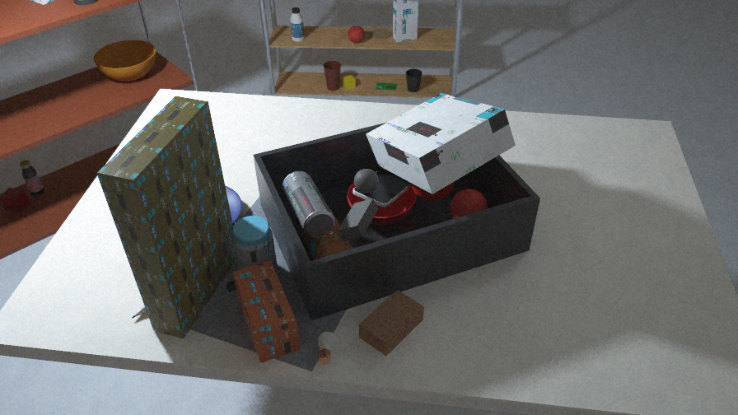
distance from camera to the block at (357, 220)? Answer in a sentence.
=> From the lens, the block at (357, 220) is about 41.8 in away.
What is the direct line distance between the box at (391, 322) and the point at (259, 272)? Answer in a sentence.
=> Measured in 3D, the distance from the box at (391, 322) to the point at (259, 272) is 8.5 in.
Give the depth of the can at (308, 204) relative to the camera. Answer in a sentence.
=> From the look of it, the can at (308, 204) is 41.2 in from the camera.
